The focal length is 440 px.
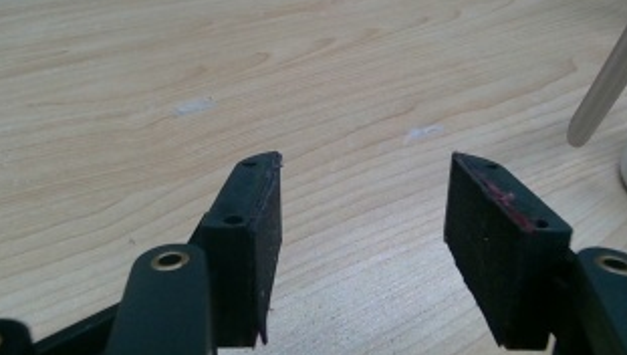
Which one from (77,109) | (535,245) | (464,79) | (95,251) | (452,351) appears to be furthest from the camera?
(464,79)

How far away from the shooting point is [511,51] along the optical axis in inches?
11.70

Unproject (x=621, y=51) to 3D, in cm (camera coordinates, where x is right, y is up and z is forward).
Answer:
(11.8, 4.8, 16.1)

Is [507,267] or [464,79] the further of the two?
[464,79]

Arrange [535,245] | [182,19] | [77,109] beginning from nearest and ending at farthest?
[535,245] → [77,109] → [182,19]

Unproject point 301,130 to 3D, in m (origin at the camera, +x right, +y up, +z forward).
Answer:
(-0.006, 0.025, 0.229)

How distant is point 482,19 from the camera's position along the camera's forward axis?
335 mm

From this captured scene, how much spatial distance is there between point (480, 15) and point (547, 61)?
0.253ft

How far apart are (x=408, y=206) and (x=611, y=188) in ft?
0.325

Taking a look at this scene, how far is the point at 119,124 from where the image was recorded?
231 millimetres

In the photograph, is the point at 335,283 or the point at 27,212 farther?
the point at 27,212

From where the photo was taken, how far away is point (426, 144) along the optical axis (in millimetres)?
222

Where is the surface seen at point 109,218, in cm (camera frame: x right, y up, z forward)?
(-8.5, -1.7, 18.4)

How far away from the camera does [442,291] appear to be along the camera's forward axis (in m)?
0.161

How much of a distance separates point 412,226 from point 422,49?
161 millimetres

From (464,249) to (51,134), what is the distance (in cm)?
21.3

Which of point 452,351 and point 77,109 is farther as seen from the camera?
point 77,109

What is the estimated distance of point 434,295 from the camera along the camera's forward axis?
16.0 cm

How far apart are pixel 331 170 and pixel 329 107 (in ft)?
0.169

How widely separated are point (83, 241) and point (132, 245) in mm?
20

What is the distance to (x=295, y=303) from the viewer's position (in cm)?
15.7

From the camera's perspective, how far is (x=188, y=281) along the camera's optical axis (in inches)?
2.53

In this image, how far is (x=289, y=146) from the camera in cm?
22.0
